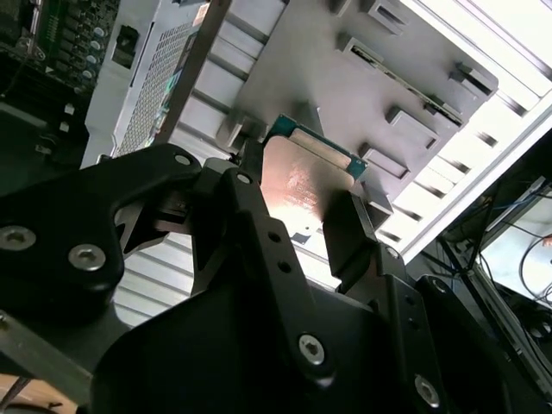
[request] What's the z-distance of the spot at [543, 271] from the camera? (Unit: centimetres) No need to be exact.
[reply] 143 cm
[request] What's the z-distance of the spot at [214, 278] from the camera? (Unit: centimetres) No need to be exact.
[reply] 9 cm
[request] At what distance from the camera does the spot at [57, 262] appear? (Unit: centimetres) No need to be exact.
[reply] 6 cm
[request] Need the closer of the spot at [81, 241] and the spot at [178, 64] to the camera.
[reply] The spot at [81, 241]
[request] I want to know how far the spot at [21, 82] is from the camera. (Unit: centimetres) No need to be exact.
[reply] 32 cm
